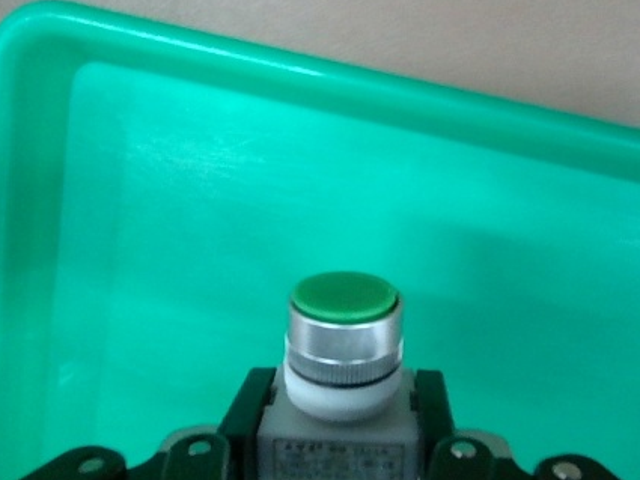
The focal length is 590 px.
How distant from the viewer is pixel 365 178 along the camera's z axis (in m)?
0.243

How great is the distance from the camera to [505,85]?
0.223 m

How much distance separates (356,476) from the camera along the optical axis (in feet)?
0.431

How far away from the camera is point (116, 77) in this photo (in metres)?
0.247

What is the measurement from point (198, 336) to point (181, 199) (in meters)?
0.064

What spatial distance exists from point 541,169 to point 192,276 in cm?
15.8

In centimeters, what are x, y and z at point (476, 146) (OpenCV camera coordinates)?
(6.4, -3.8, 23.1)

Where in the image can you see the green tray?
(122, 215)

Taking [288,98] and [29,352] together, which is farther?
[29,352]

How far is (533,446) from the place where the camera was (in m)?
0.265

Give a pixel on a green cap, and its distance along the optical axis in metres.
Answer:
[342,300], 0.138 metres

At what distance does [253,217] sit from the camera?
0.839 ft

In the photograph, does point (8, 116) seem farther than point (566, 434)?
No

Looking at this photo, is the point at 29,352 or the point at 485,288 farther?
the point at 29,352

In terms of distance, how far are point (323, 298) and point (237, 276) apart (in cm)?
13.1

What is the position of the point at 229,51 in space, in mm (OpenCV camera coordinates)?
(-33, -70, 216)

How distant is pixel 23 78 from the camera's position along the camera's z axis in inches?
9.31

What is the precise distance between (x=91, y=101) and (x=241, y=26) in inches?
2.86

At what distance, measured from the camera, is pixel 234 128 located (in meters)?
0.246
